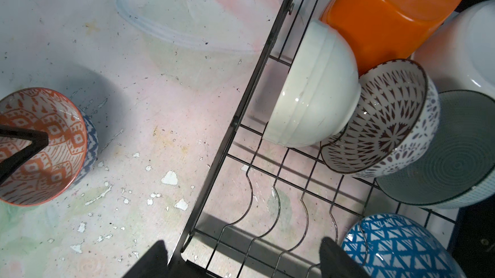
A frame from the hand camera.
Someone sharing the camera's viewpoint is told to glance toward the orange bowl near 391,11. With 12 o'clock straight ahead, should they glance nearer 3 o'clock or 9 o'clock?
3 o'clock
Drag the orange-red patterned bowl near 65,151 horizontally toward the nearest side edge of the frame. Which of its sides is at the back, right or left?
right
